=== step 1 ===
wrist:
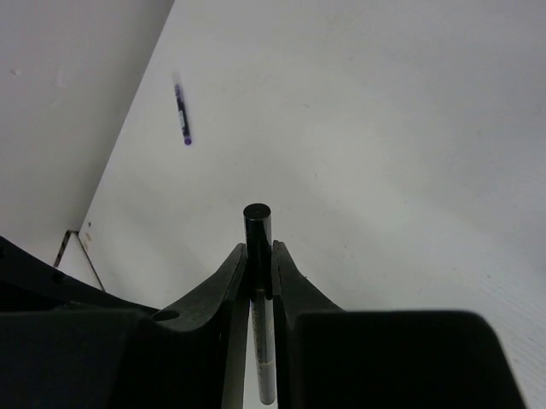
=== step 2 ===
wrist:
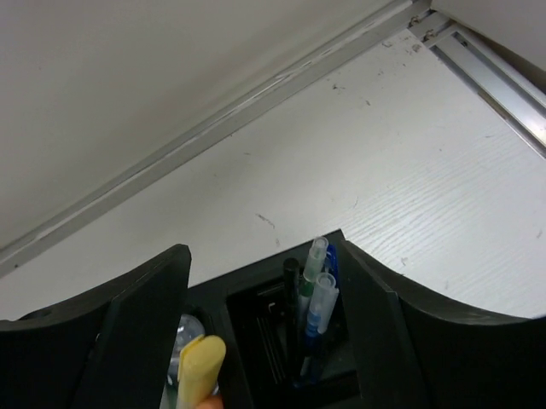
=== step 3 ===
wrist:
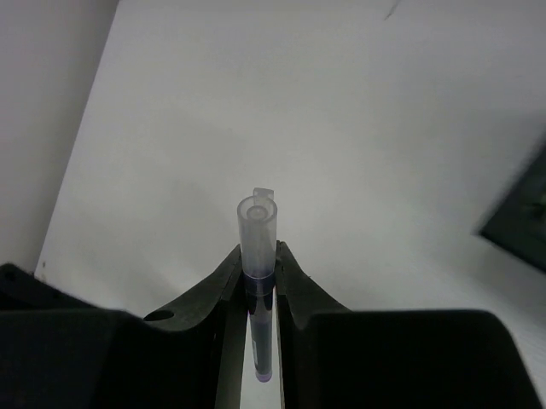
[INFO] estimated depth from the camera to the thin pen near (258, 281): 12 cm.
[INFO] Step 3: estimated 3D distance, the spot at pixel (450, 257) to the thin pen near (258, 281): 19 cm.
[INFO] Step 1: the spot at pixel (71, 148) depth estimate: 65 cm.
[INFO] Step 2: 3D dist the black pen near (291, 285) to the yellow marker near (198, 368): 7 cm.
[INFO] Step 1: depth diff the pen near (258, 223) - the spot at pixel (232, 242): -29 cm.
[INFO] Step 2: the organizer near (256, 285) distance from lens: 21 cm.
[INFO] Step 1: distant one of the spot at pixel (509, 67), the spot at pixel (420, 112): The spot at pixel (420, 112).
